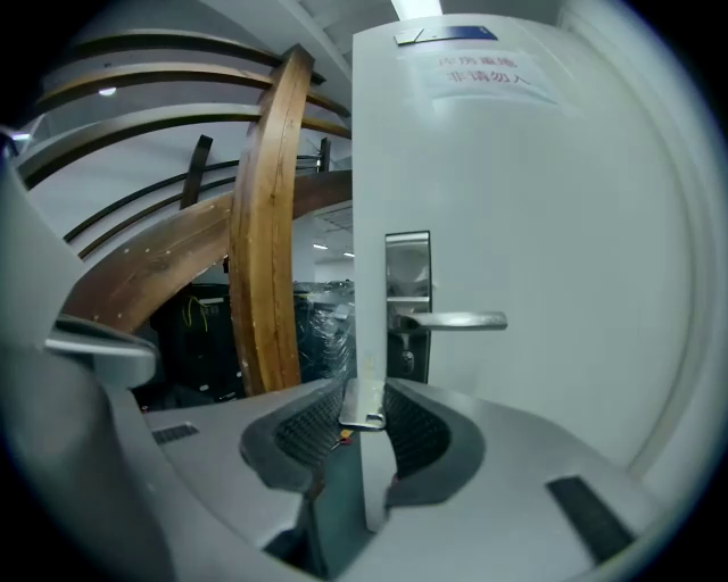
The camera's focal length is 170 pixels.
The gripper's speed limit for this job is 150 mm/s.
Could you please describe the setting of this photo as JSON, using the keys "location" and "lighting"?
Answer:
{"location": "indoors, at an open doorway", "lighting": "artificial ceiling lights"}
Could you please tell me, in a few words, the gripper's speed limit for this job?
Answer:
It is 150 mm/s.
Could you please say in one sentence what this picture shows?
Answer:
It shows a wide-angle view from a gripper close to the edge of a pale door with a metal handle, with curved wooden beams and dark wrapped items beyond it.
Estimate depth: the lock plate @ (408,306). I need it in inches. Leave out the unit.
Answer:
9.9
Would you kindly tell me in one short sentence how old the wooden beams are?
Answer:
I'm sorry, but the photo can't tell me their age.
